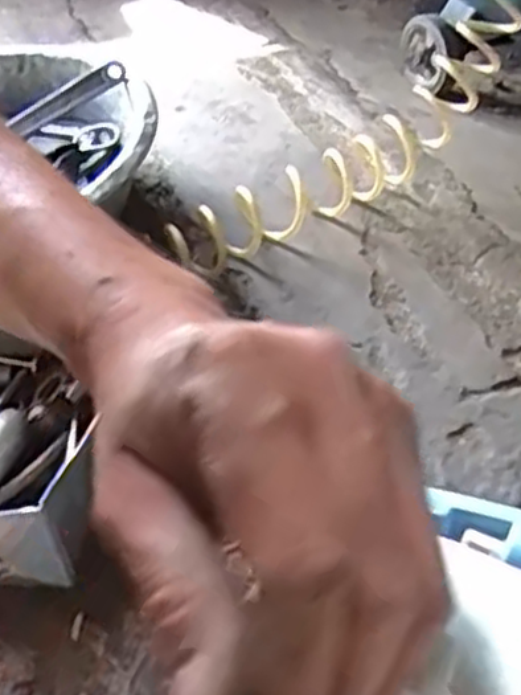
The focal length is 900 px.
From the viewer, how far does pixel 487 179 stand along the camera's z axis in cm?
106.8

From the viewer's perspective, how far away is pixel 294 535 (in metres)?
0.205

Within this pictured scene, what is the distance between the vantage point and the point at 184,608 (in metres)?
0.214

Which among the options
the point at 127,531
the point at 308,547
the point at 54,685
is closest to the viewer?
the point at 308,547

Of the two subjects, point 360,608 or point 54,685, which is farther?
point 54,685

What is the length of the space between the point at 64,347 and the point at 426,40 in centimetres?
97.8

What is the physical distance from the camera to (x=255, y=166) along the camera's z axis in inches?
41.55

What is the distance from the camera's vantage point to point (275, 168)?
3.417ft

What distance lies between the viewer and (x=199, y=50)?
50.78 inches

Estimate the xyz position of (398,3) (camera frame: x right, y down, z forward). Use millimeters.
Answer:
(227, -561, 1424)

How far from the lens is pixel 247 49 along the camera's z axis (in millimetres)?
1284

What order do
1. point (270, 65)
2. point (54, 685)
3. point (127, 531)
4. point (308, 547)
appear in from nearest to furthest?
point (308, 547) → point (127, 531) → point (54, 685) → point (270, 65)

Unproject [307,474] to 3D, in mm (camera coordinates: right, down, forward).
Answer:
(11, 28, 215)

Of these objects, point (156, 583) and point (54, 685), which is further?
point (54, 685)

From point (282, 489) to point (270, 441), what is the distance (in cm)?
1.1

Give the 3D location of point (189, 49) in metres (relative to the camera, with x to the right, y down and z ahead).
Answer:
(-0.105, -0.445, 1.305)

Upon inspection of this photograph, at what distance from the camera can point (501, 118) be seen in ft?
3.826

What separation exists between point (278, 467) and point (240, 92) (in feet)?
3.426

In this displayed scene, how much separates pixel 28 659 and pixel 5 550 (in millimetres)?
83

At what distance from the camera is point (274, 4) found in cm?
142.4

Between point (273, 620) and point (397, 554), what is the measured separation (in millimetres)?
33

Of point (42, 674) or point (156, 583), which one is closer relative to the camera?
point (156, 583)

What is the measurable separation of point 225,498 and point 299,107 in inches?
39.52
